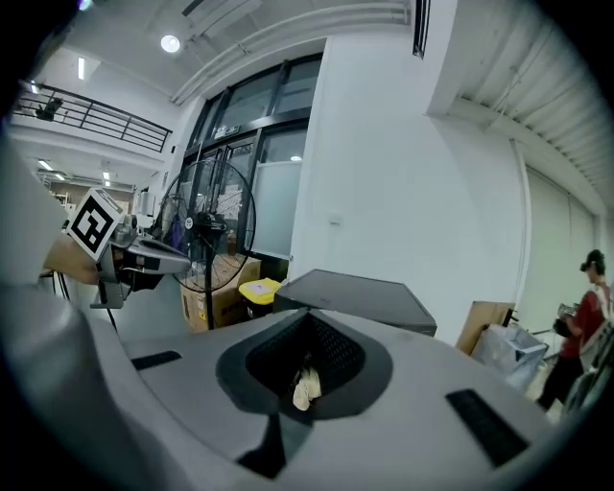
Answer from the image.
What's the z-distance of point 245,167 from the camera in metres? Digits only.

2.01

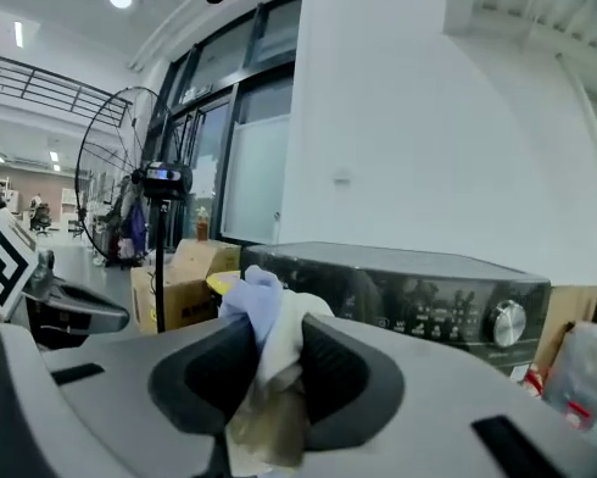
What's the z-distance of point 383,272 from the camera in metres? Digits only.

0.26

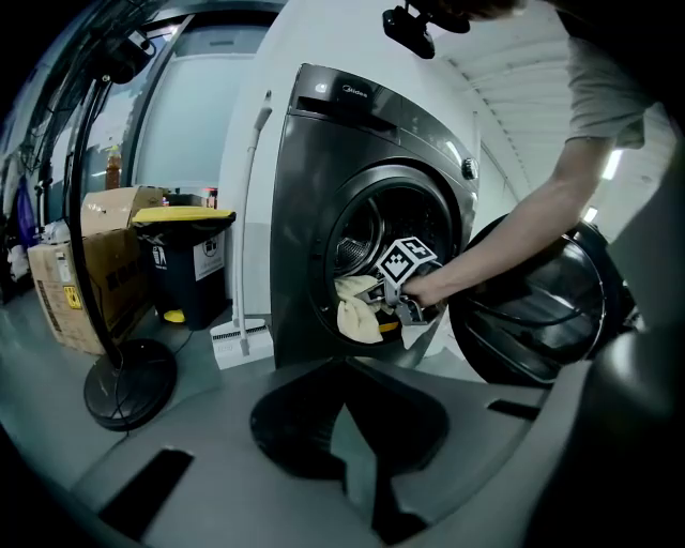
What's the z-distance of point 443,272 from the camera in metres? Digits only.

0.25

